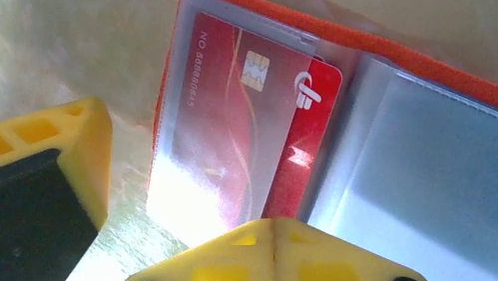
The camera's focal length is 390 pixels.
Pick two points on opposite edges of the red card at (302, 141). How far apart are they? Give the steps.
True size: about 1.1 cm
Endpoints: (287, 137), (319, 147)
Size in pixels = sqrt((319 - 287)^2 + (147 - 137)^2) = 34 px
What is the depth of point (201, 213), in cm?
15.5
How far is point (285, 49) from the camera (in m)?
0.117
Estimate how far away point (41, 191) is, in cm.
9.7
